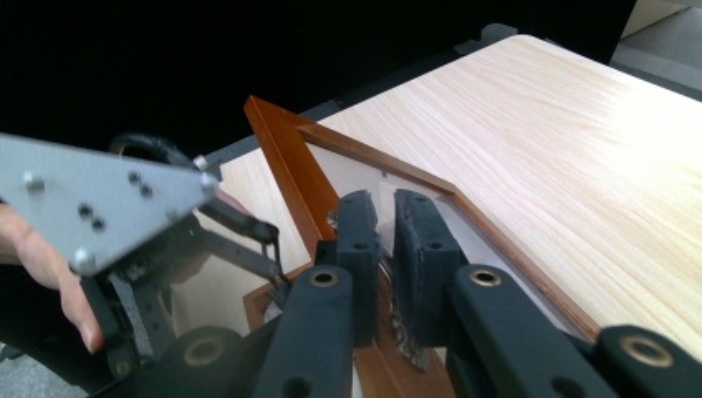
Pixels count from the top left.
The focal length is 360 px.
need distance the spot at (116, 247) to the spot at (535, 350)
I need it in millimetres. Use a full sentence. In the real scene, the spot at (116, 247) and the spot at (535, 350) are separated by 144 mm, point to point.
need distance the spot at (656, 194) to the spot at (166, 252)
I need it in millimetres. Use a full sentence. In the real scene, the spot at (656, 194) and the spot at (166, 252) are separated by 402 mm, point to point.
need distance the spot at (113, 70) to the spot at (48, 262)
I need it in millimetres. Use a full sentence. In the real scene, the spot at (113, 70) and the spot at (48, 262) are separated by 759 mm, point to point.
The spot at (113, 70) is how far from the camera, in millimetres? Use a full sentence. The picture puts the spot at (113, 70) at a depth of 790 mm.
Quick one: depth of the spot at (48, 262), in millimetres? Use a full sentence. The picture puts the spot at (48, 262) at a depth of 200 mm.
